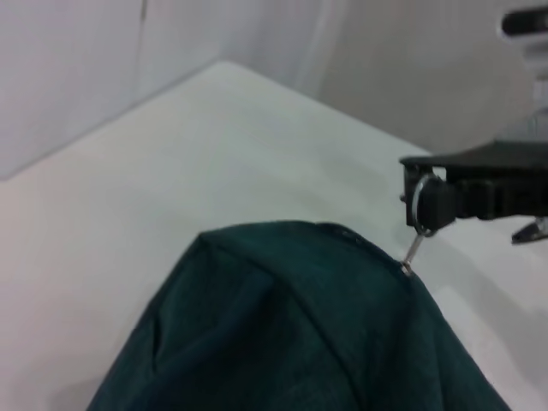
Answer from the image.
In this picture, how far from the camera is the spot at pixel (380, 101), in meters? Roughly 1.483 m.
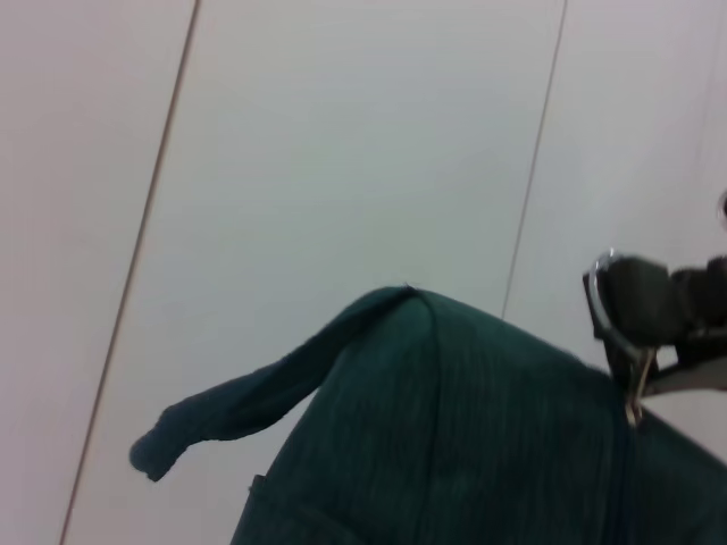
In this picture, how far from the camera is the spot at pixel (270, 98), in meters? Roughly 0.465 m.
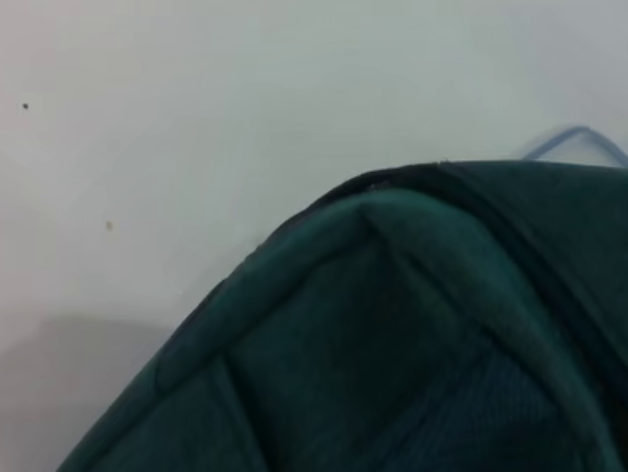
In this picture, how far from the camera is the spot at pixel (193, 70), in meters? Roughly 0.425 m.
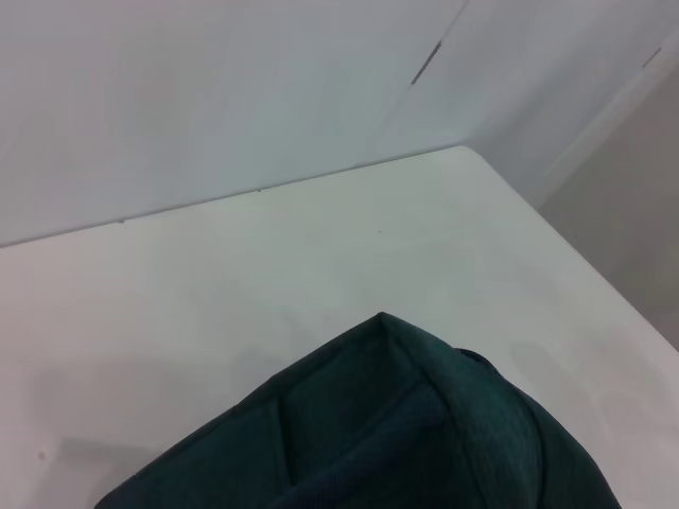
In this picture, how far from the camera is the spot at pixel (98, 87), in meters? Roughly 0.330 m.
